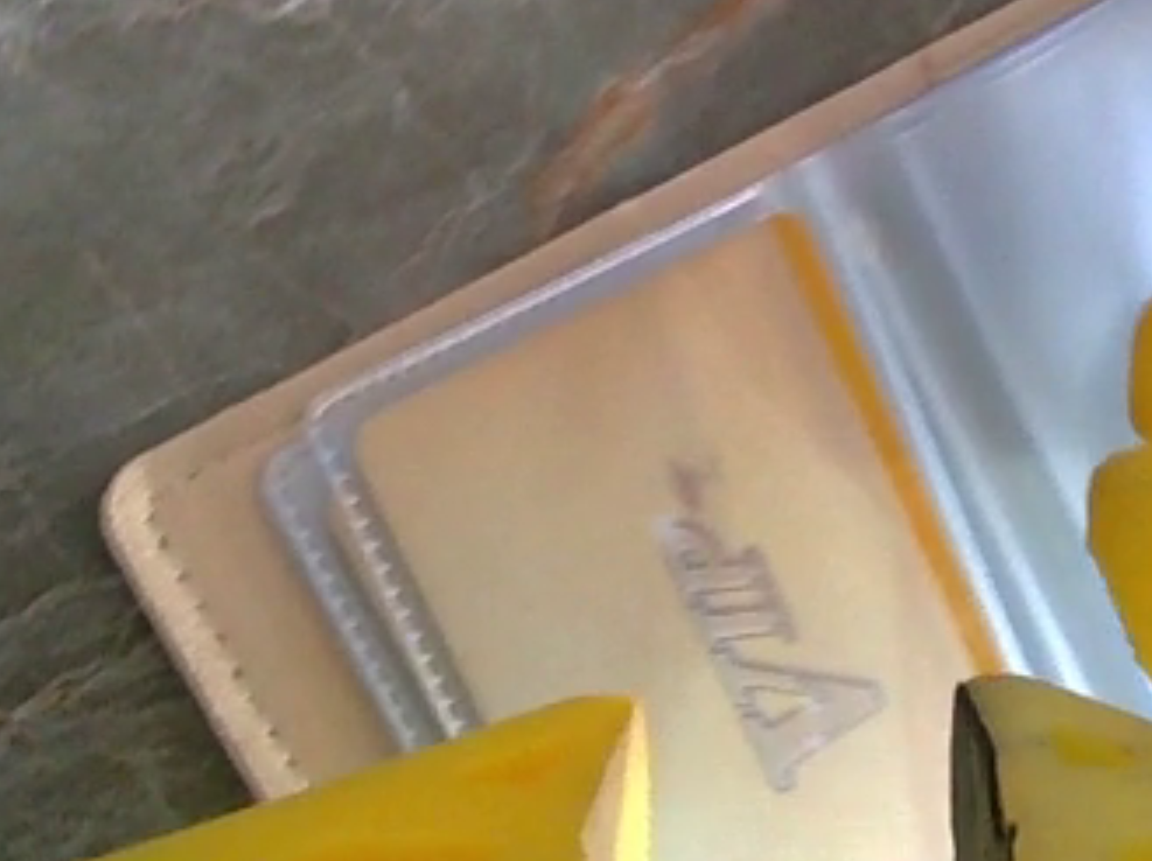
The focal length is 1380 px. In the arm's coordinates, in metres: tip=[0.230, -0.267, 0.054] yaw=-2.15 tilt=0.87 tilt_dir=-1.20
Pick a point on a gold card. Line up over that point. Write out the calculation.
Gold card: at (663, 502)
Spot straight below the gripper: (531, 699)
Error right in the picture ~ 0.012 m
Error up in the picture ~ 0.018 m
Picture right, in the arm's axes = (cos(yaw), sin(yaw)) = (cos(-2.15), sin(-2.15)) = (-0.547, -0.837)
Picture up, in the arm's axes = (-sin(yaw), cos(yaw)) = (0.837, -0.547)
Move = error right * picture right + error up * picture up = 0.012 * (-0.547, -0.837) + 0.018 * (0.837, -0.547) = (0.009, -0.020) m
Goal = tip + move = (0.230, -0.267) + (0.009, -0.020) = (0.239, -0.287) m
Length of the move = sqrt(0.009**2 + (-0.020)**2) = 0.022 m
Lined up before moving (within 0.02 m)? 0.022 >= 0.02, so no
